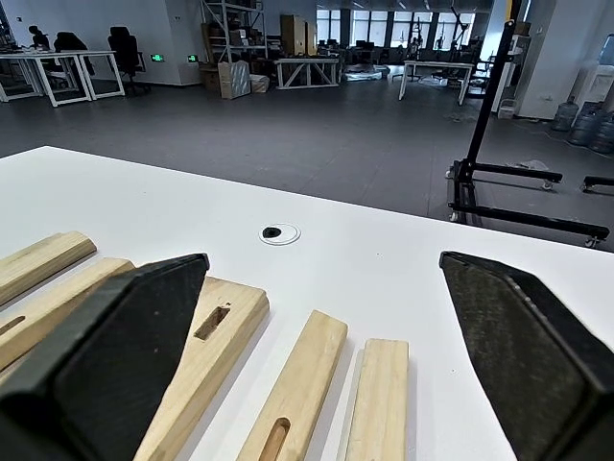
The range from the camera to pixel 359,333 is 10.9 in.
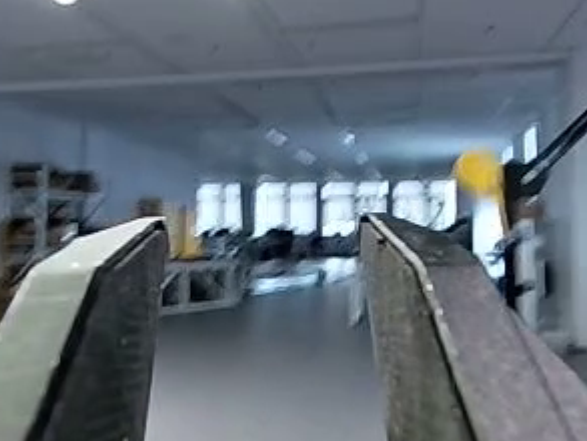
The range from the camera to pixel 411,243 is 3.1 in.
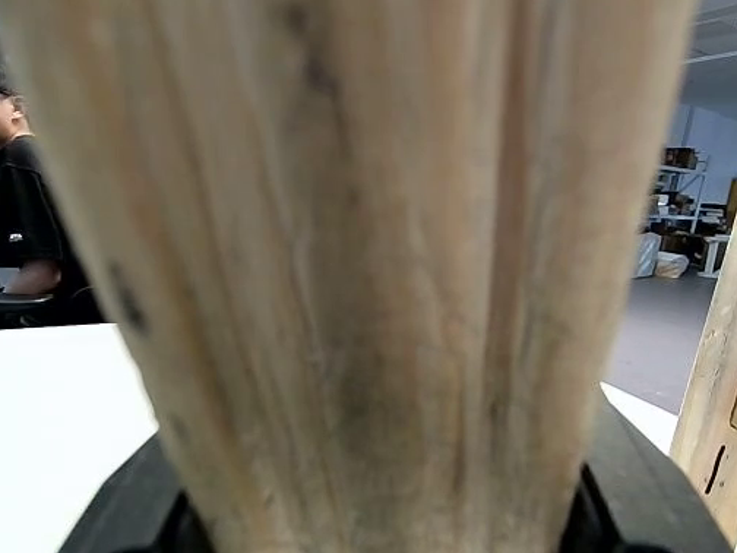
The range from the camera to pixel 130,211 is 1.8 in.
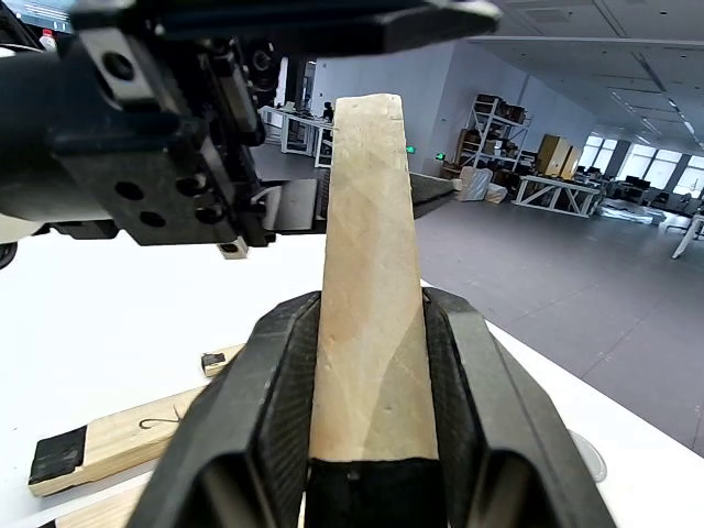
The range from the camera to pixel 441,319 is 3.1 in.
